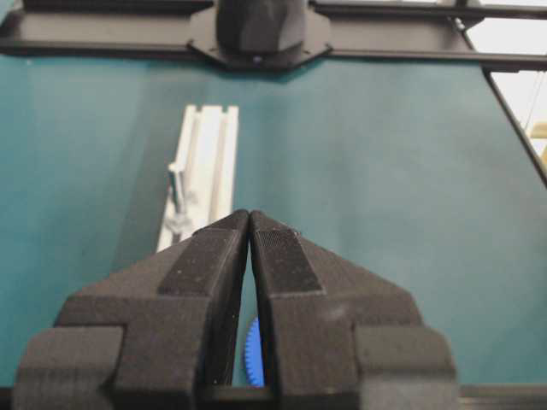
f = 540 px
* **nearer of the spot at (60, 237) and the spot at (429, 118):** The spot at (60, 237)
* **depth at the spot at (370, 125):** 597 mm
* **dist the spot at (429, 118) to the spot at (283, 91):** 171 mm
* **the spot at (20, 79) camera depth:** 644 mm
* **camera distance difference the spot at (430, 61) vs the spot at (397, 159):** 146 mm
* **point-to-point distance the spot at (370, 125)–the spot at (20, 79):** 414 mm
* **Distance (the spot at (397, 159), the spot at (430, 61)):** 215 mm
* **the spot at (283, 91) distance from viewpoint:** 646 mm
